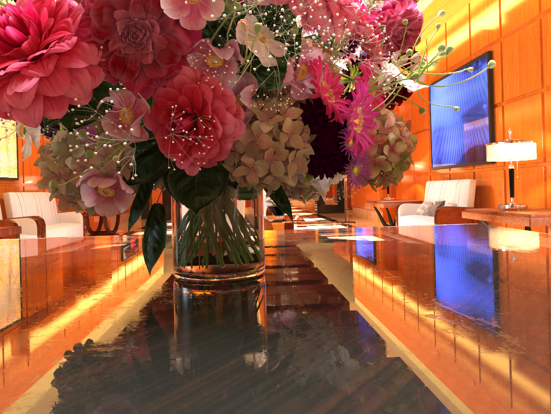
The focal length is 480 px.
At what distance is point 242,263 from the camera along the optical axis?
68 centimetres

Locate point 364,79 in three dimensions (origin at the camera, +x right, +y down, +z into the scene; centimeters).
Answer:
(13, -16, 71)

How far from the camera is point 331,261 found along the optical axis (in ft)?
2.77

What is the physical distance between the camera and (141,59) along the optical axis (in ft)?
1.63

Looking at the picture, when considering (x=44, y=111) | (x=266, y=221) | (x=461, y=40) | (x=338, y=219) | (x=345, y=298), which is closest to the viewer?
(x=44, y=111)

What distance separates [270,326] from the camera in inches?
17.8

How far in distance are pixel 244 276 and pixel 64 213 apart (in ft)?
28.2

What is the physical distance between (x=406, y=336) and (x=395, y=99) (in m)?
0.47

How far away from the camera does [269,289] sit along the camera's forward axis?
62 centimetres

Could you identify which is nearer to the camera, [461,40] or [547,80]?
[547,80]

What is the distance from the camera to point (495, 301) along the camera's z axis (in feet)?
1.73

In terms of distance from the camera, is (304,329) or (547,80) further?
(547,80)

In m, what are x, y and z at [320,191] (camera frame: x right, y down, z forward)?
(0.07, 0.00, 0.71)

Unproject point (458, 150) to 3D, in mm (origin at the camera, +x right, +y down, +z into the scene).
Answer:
(2725, -562, 7112)

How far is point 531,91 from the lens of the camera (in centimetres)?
538

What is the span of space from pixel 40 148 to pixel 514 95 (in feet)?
20.0

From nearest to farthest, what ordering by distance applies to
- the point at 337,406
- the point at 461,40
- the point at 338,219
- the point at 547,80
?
the point at 337,406 < the point at 547,80 < the point at 461,40 < the point at 338,219

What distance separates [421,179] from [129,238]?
8.02 meters

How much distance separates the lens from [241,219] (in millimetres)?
683

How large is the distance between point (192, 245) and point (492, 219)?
4.48 m

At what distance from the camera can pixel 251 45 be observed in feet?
1.61

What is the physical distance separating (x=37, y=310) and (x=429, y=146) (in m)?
8.41
